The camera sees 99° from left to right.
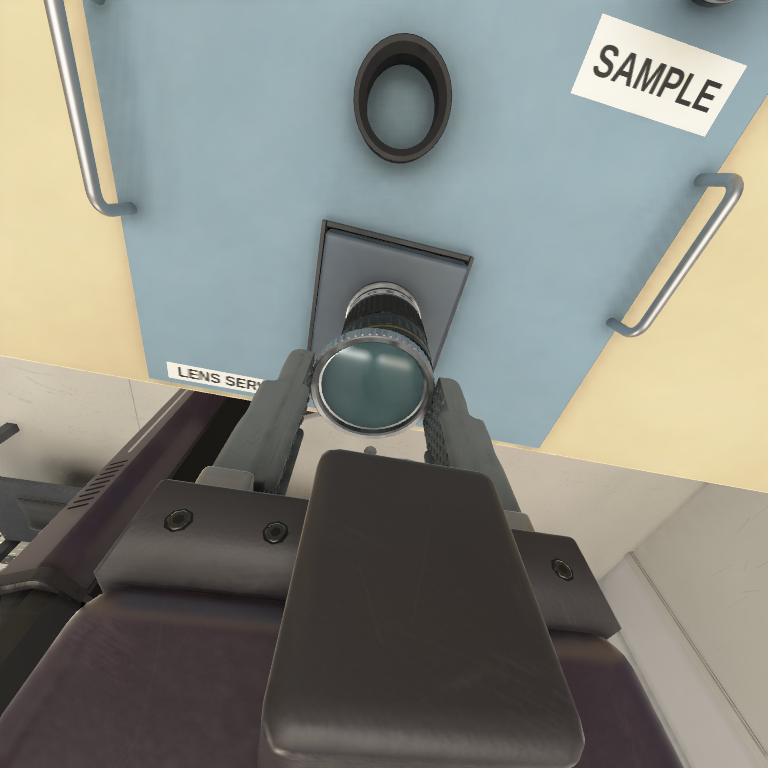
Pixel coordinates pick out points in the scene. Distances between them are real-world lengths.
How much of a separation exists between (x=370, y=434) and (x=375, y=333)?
0.055 m

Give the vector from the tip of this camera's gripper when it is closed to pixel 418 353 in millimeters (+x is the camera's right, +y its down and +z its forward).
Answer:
(21, -16, -16)

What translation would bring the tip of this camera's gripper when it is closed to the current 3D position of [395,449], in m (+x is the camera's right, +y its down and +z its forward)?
(0.058, 0.298, 1.335)

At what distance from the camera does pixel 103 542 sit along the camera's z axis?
0.455 metres

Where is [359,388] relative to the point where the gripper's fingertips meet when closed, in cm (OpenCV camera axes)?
(-0.6, 0.0, -0.2)

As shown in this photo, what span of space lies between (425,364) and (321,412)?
0.182 ft

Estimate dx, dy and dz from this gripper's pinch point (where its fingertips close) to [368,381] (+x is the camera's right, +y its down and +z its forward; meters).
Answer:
(-0.002, -0.003, -0.004)

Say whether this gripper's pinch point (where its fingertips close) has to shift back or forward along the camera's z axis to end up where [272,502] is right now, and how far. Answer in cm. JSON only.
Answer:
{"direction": "back", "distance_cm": 9.0}

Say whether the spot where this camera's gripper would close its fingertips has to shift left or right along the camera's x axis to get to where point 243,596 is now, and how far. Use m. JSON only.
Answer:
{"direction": "left", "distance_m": 0.018}

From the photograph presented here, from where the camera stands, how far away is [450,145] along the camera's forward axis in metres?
0.223

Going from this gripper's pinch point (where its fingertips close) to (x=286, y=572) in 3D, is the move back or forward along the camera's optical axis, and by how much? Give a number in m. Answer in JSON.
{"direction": "back", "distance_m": 0.101}

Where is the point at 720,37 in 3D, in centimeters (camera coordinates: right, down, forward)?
(20.2, -20.8, 19.6)

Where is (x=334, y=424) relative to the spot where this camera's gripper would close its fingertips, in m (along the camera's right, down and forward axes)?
(-0.019, 0.018, 0.005)

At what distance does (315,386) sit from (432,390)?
2.14 inches

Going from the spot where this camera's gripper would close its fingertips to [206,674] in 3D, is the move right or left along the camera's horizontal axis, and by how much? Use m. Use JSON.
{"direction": "left", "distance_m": 0.018}

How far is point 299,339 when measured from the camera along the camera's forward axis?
0.299 m

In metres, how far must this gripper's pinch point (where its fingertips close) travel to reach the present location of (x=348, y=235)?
0.138

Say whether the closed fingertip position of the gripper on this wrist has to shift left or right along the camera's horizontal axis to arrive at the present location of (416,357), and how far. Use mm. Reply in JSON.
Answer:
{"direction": "right", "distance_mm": 20}

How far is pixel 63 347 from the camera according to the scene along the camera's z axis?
0.317m

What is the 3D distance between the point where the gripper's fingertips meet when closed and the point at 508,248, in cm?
18.1
